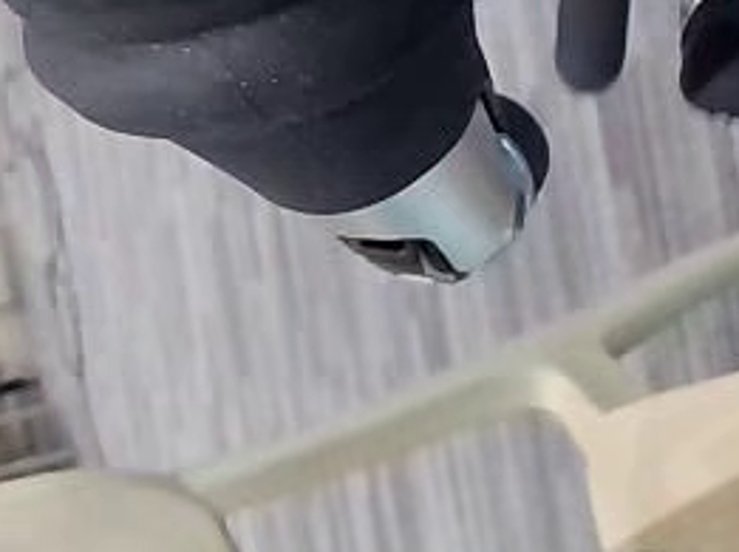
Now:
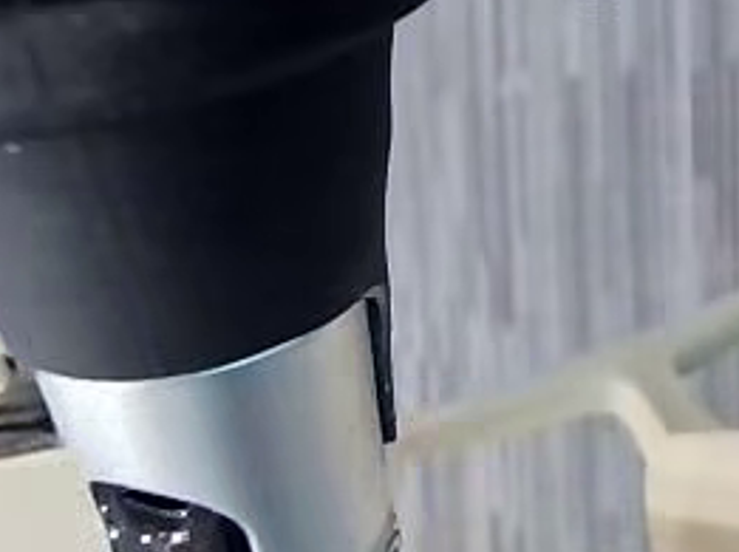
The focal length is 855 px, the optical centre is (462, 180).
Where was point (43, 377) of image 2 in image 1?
on the gripper
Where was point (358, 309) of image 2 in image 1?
on the gripper
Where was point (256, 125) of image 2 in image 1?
on the gripper
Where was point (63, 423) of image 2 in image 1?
on the gripper
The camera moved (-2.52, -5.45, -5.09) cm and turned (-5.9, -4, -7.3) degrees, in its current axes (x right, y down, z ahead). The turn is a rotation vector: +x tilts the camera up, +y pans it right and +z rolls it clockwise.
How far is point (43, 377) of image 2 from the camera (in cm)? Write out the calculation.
Match in image 1: it moves with the camera, so can't triangulate
Depth by eye ~ 6.7 cm
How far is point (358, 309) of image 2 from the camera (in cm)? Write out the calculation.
Match in image 1: it moves with the camera, so can't triangulate
Depth by eye ~ 6.9 cm
